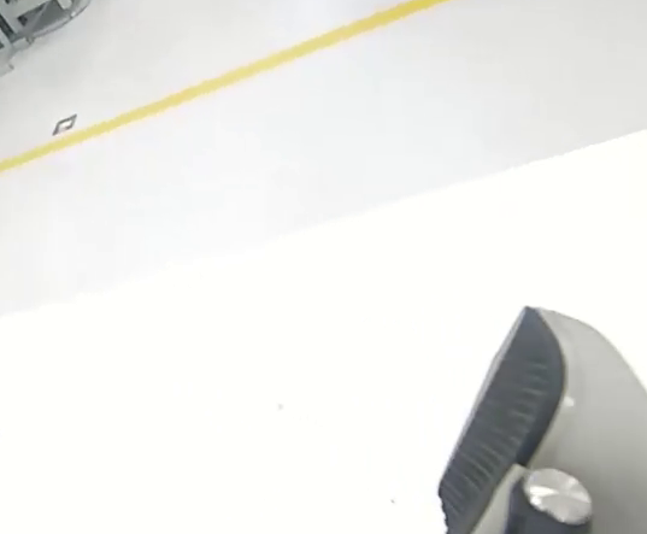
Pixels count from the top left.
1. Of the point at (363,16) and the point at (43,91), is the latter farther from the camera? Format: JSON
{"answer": true}
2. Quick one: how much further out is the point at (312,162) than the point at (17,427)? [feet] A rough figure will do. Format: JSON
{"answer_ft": 4}
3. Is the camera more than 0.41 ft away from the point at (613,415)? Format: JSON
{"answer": false}
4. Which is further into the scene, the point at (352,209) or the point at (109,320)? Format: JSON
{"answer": "point at (352,209)"}
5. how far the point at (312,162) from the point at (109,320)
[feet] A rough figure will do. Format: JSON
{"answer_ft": 4}
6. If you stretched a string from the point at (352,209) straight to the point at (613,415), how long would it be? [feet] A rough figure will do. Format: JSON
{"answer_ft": 5}
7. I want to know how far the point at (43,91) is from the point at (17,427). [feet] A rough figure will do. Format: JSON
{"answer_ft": 10}
